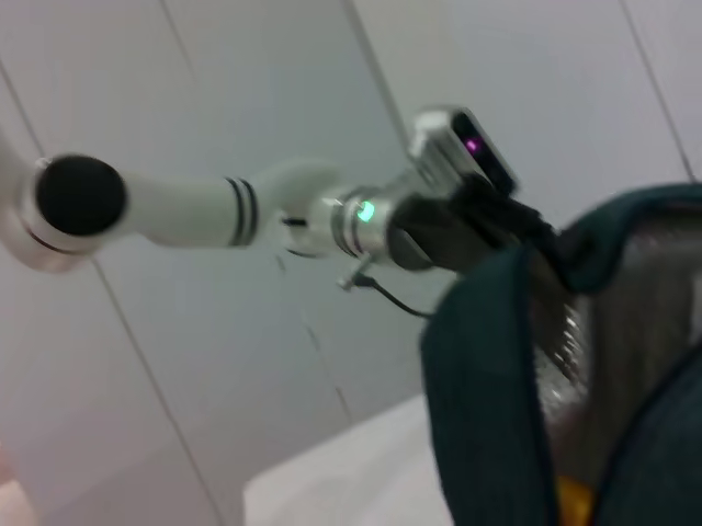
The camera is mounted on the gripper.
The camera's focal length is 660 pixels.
Q1. What's the distance between point (324, 63) and point (320, 272)? Use m.
A1. 0.48

Q2. Depth of point (483, 96) from the viewer? Use m.
A2. 1.06

Q3. From where this photo was taken, how far away is point (295, 106)? Use m.
A3. 1.51

Q4. Depth of point (279, 509) from the viewer? Use m.
A4. 0.65

Q5. Estimate depth: point (320, 272). Use m.
A5. 1.54

Q6. Check whether the distance from the camera to point (324, 63) is below 2 meters. (yes/no)
A6. Yes

Q7. Where along the depth axis is point (97, 414), counting from the camera? Use m.
A7. 1.54

Q8. Estimate the true distance between point (279, 509) and point (188, 91). Use m.
A8. 1.10

